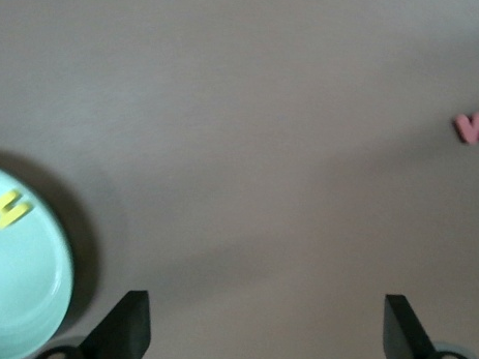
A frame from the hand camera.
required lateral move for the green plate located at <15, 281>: left
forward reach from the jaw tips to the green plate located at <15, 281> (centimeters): 20
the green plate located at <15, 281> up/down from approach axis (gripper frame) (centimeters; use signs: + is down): 7
